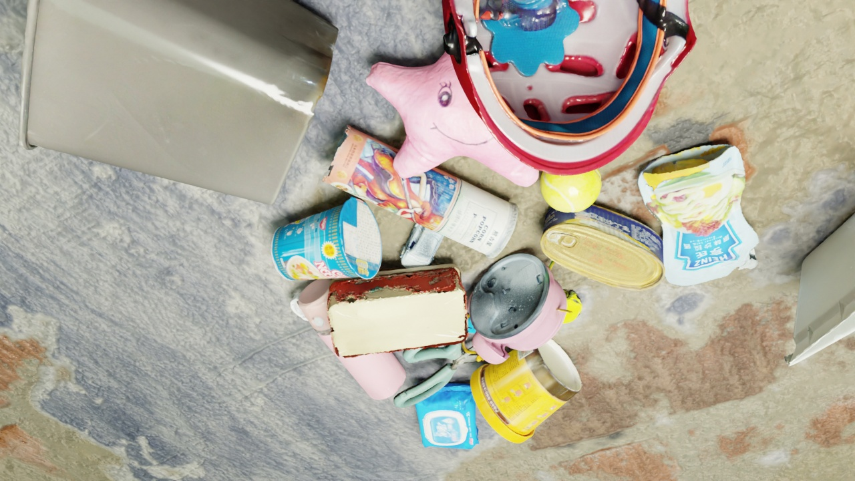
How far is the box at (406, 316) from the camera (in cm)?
75.2
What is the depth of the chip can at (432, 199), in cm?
69.4
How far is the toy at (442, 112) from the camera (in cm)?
61.7
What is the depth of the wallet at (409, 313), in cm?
81.7
